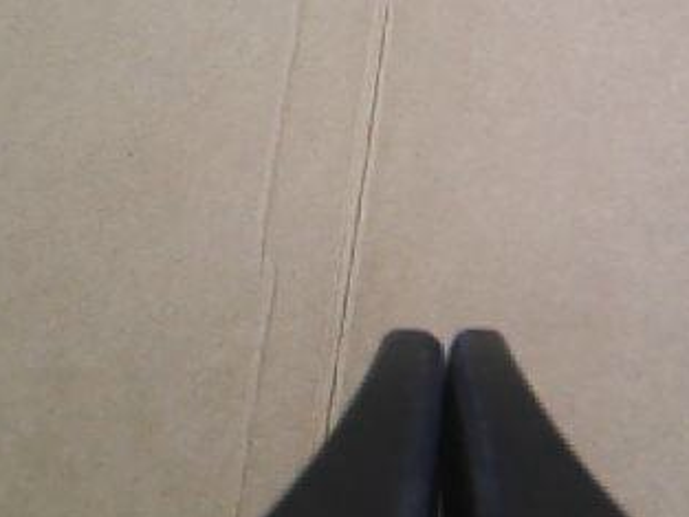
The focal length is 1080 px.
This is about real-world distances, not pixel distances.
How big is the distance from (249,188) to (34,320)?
5.7 centimetres

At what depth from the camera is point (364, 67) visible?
0.855 feet

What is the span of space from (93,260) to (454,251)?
84 mm

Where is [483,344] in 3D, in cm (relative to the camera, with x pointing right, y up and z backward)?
(1.5, -0.9, -11.6)

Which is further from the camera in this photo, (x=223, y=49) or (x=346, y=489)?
(x=223, y=49)

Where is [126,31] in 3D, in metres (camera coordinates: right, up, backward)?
(-0.053, 0.056, -0.267)

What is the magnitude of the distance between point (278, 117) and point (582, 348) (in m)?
0.090

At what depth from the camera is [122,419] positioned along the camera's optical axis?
25.8 centimetres

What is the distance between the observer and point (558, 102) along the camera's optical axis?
0.255 m

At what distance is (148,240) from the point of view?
0.262 metres

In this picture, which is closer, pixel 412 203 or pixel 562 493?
pixel 562 493

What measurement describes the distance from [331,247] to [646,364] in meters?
0.077

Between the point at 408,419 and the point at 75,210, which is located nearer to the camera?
the point at 408,419

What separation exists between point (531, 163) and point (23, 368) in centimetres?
12.6

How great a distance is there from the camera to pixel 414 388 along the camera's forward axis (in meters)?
0.104

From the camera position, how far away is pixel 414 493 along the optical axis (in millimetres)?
88

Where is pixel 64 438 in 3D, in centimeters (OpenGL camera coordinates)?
(-6.2, -4.0, -25.9)

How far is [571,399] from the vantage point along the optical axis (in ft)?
0.816

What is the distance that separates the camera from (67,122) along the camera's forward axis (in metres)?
0.266

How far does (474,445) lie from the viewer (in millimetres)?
95

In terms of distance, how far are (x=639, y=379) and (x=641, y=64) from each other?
0.243ft
